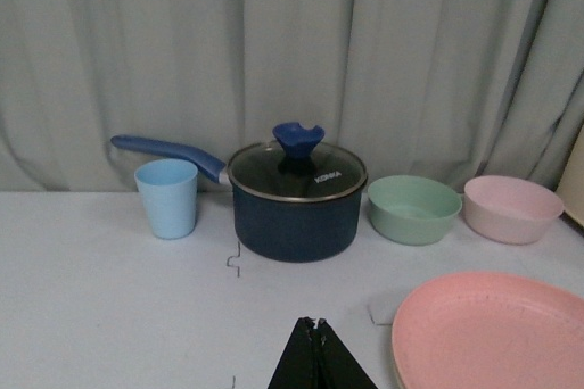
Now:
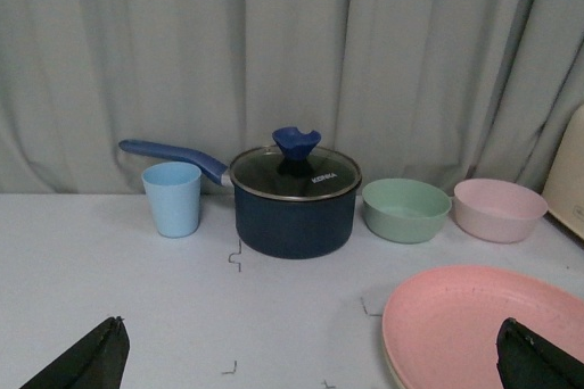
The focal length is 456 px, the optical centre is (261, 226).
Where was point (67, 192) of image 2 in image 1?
[58, 190]
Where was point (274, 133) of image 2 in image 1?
[275, 129]
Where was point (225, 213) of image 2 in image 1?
[224, 212]
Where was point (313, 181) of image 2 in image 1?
[316, 180]
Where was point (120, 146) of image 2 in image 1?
[112, 142]
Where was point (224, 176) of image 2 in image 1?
[222, 175]
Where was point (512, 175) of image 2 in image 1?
[525, 171]
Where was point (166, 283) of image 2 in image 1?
[161, 290]
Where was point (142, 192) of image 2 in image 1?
[136, 191]
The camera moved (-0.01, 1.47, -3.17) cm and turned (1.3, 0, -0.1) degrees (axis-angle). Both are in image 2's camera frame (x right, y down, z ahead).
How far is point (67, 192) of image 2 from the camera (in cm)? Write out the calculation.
In image 1: (58, 190)
Lens distortion: small
Without the rotation = (58, 190) rotated by (-1.3, 0, 0.1) degrees = (58, 200)
Parallax in x = 58 - 67 = -9 px, too small to triangulate
Depth by eye ≈ 71.8 cm
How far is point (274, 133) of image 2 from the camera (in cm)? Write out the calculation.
In image 1: (275, 129)
Lens distortion: small
Without the rotation = (275, 129) rotated by (-1.3, 0, 0.1) degrees = (275, 140)
Parallax in y = 140 - 133 = 7 px, too small to triangulate
Depth by eye ≈ 56.7 cm
